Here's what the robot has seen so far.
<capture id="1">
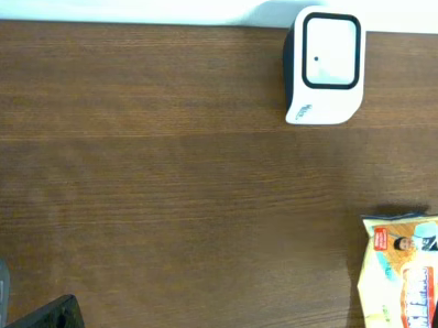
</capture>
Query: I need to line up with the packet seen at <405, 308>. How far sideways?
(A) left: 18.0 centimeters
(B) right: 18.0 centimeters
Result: B
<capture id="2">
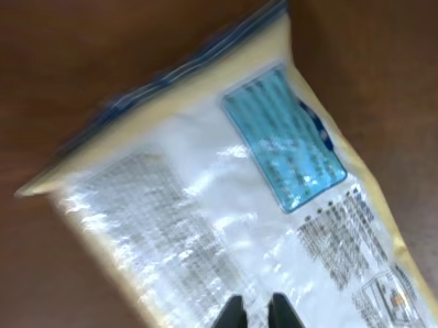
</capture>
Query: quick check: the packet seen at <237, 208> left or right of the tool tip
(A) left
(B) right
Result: A
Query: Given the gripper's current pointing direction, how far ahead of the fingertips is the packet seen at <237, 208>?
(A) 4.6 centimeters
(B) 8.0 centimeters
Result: B
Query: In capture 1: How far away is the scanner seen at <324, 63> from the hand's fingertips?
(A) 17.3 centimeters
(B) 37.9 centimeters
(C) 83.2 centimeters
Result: B
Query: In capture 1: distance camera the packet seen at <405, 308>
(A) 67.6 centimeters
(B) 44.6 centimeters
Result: B
